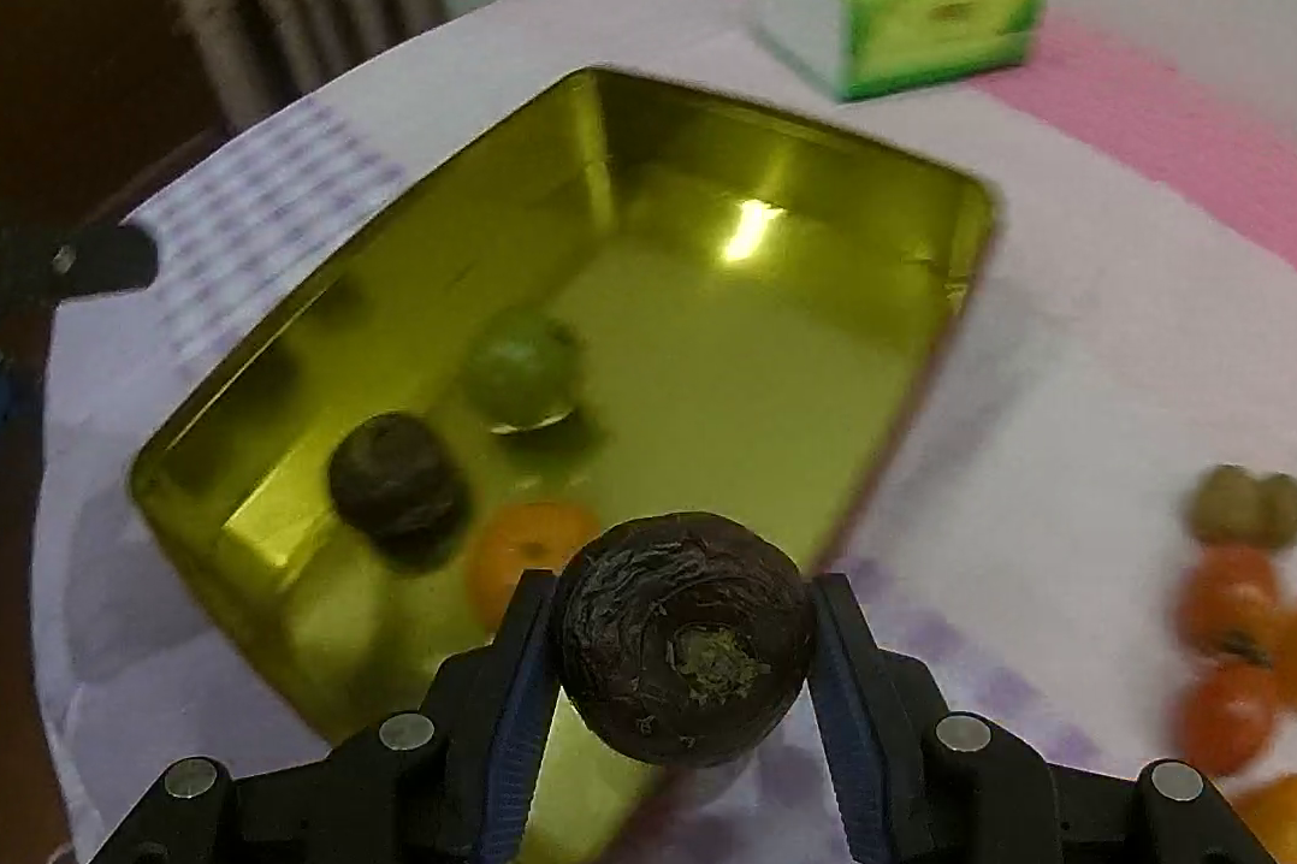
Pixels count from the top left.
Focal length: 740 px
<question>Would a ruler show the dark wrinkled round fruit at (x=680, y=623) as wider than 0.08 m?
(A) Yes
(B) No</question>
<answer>B</answer>
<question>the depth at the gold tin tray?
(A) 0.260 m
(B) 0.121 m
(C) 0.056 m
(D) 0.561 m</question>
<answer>A</answer>
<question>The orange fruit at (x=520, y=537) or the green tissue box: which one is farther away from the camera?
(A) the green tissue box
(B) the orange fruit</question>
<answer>A</answer>
